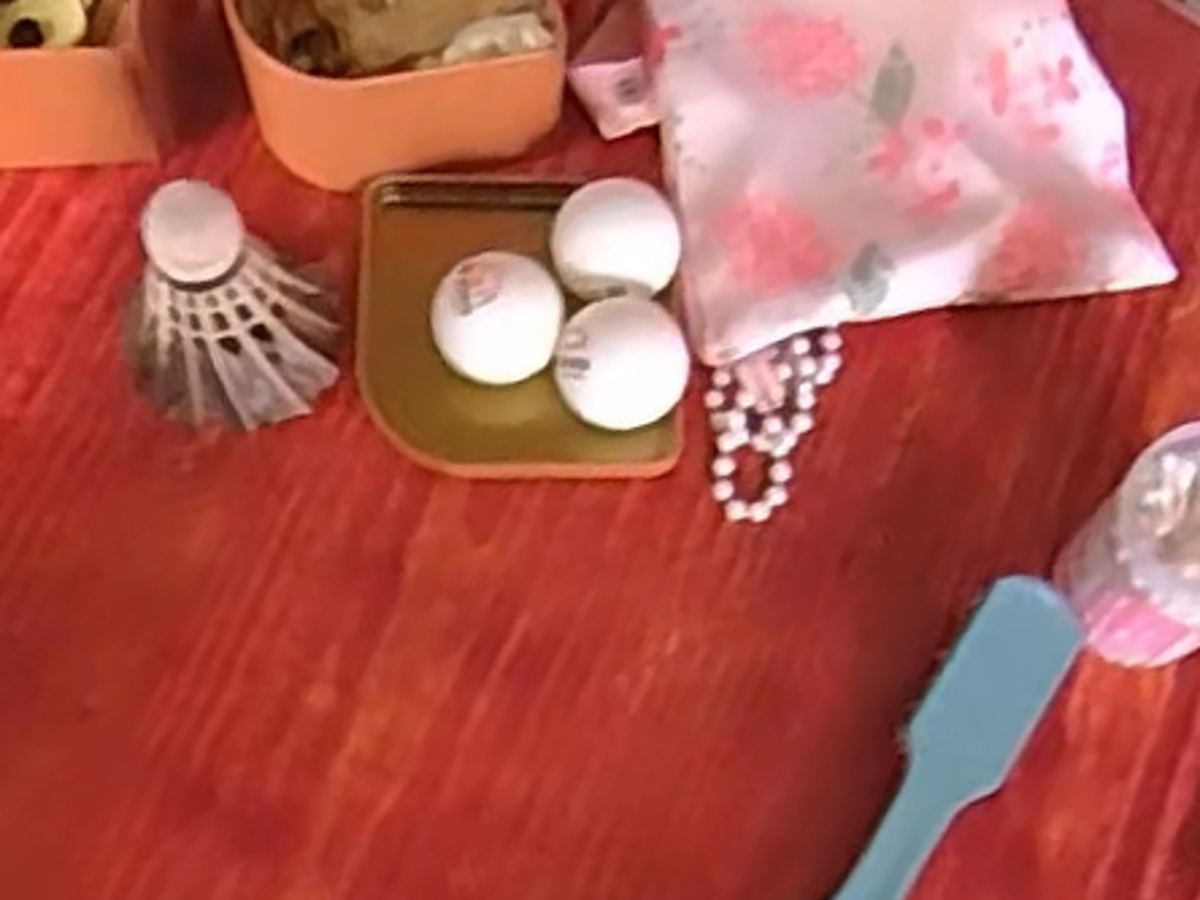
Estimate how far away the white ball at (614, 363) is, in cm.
49.0
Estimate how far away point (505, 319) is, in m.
0.475
